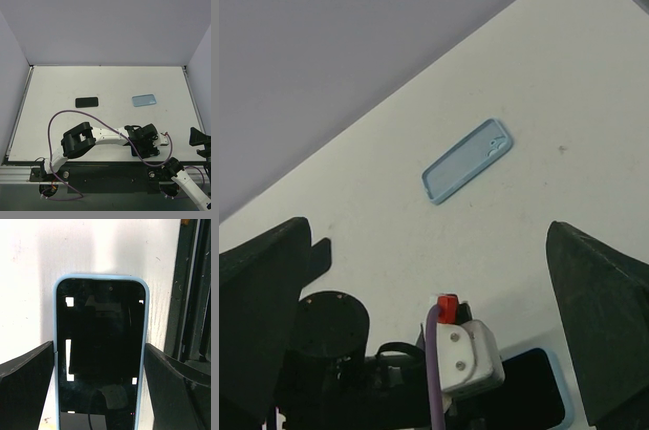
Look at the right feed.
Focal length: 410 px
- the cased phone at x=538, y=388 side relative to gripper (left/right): Right.
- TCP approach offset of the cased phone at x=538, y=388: 17 mm.
